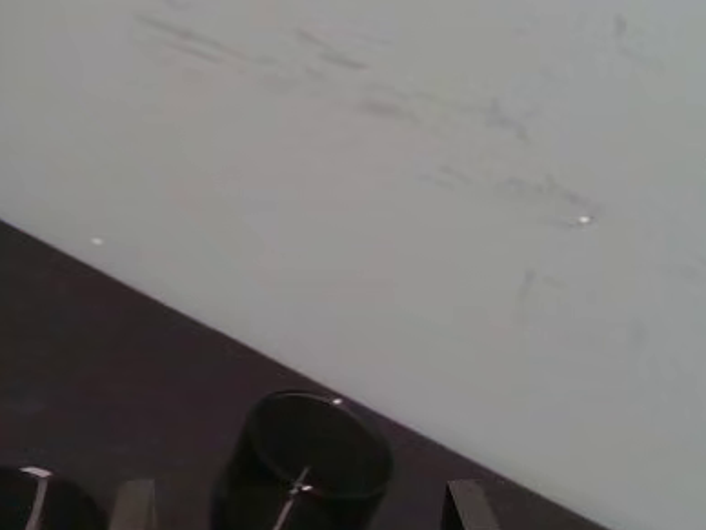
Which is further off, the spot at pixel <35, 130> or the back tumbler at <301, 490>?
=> spot at pixel <35, 130>
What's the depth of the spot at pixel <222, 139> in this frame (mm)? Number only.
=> 436
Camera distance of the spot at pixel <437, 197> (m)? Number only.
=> 0.419
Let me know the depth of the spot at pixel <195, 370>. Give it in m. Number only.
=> 0.417
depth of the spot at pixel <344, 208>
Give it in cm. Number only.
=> 43.3
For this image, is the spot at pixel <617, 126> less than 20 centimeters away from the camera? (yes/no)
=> No
